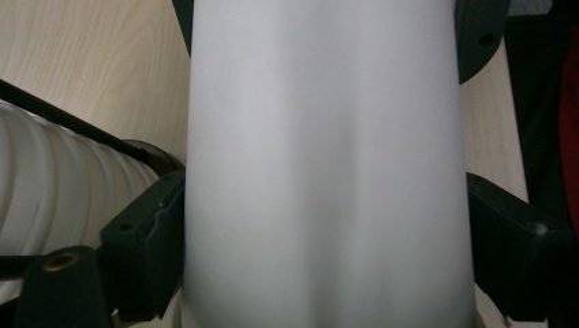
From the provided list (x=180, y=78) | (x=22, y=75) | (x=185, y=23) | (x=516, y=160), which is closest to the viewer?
(x=185, y=23)

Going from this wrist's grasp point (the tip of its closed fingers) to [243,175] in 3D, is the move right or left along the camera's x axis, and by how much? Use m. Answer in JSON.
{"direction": "left", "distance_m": 0.018}

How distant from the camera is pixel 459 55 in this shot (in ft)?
0.219

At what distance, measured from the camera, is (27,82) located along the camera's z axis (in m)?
0.225

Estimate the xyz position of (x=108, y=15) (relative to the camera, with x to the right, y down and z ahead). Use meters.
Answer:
(-0.142, -0.116, 0.230)

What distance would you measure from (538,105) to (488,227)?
231mm

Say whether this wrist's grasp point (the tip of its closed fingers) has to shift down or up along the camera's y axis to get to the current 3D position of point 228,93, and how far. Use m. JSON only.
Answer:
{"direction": "up", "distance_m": 0.021}

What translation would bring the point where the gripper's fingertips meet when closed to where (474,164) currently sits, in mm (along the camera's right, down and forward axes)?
(90, -7, 46)

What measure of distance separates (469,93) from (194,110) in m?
0.167

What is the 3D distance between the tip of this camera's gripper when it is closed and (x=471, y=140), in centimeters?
10.6

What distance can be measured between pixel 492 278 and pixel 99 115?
0.233m

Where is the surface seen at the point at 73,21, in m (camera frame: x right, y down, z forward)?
(-0.173, -0.114, 0.235)

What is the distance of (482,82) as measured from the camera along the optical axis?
0.173 m

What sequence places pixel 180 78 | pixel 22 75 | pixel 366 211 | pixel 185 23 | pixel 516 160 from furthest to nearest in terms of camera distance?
pixel 22 75, pixel 180 78, pixel 516 160, pixel 185 23, pixel 366 211

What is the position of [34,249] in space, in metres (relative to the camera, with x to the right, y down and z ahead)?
(-0.080, 0.027, 0.093)

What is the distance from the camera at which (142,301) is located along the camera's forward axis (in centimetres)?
6.6

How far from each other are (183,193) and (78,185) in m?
0.059

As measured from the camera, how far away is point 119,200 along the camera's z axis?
12.6cm

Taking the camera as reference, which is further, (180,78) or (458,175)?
(180,78)

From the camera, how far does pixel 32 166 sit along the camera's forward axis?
95mm

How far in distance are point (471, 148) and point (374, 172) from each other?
0.138 m

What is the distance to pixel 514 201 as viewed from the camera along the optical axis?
0.063 metres

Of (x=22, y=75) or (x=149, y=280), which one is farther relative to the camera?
(x=22, y=75)

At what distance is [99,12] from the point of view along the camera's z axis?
0.233 m

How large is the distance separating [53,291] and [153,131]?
15.6 centimetres

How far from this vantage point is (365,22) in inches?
2.14

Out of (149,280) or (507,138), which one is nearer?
(149,280)
